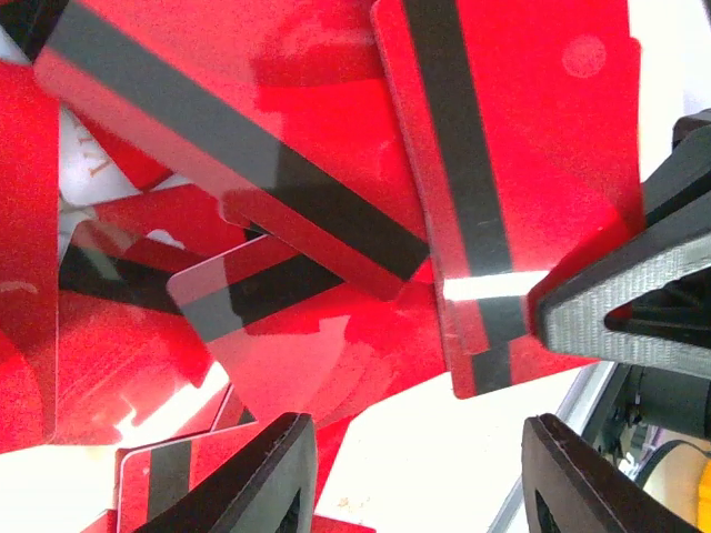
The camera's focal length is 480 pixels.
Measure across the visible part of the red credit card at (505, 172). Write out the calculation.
Real span ≈ 5.2 cm
Endpoints: (420, 192), (636, 142)
Span in the image = √((636 - 420)² + (192 - 142)²) = 222 px
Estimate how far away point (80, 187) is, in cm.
11.2
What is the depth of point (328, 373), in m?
0.120
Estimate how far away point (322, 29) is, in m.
0.089
